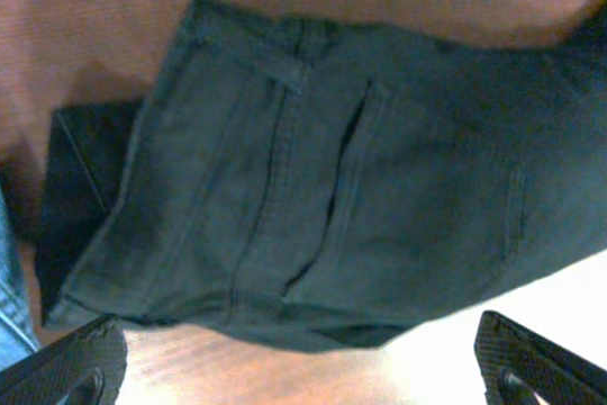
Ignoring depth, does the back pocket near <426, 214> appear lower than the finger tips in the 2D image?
No.
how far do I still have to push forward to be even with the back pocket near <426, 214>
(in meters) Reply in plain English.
Approximately 0.178 m.
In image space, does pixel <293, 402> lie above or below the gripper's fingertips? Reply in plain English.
Pixel <293, 402> appears below the gripper's fingertips in the 2D image.
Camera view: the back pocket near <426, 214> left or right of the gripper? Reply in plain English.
Right!
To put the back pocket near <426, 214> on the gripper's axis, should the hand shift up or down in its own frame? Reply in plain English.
It's down in the gripper's frame.
